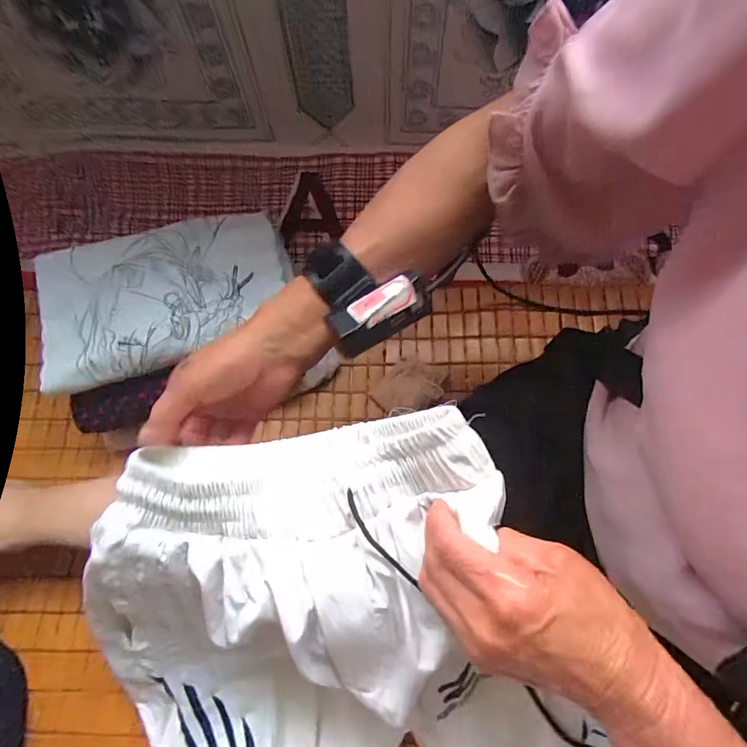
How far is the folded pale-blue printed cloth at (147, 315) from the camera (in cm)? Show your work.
Opposite edges: (40, 328), (291, 267)
Actual size ≈ 27.3 cm
Apparent size = √((291 − 40)² + (328 − 267)²) = 258 px
Focal length ≈ 420 px
Distance from the camera = focal length × actual size / apparent size = 420 × 27.3 / 258 = 44.4 cm
